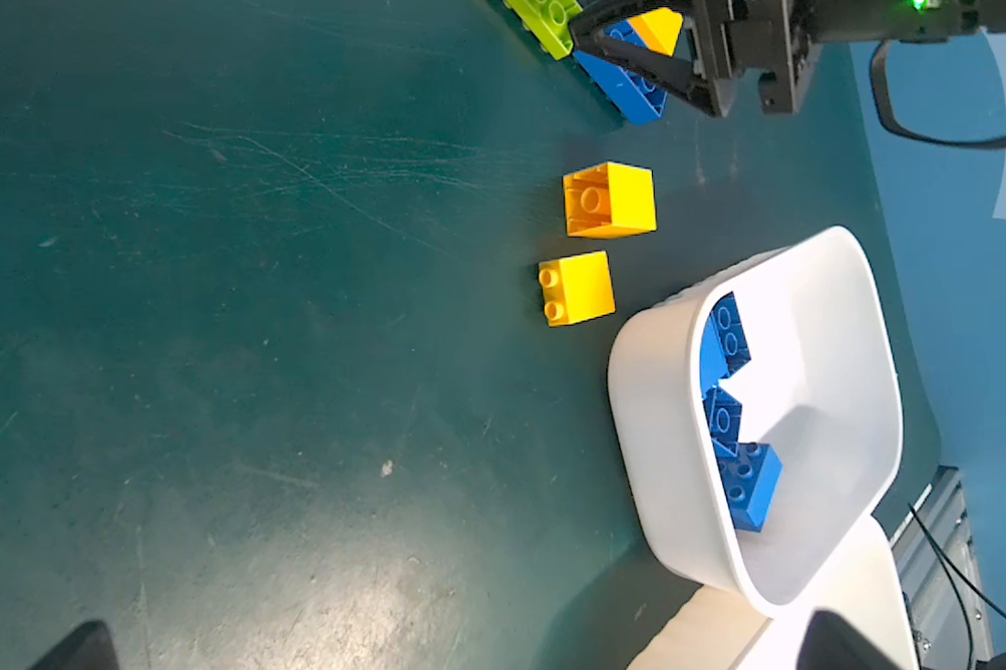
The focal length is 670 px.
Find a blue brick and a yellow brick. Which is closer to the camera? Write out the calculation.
Blue brick: at (747, 474), depth ~ 39.5 cm
Yellow brick: at (607, 194), depth ~ 35.1 cm
Depths: 35.1 < 39.5
Closer: yellow brick
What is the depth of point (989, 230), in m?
0.659
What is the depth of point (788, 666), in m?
0.456
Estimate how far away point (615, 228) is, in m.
0.363
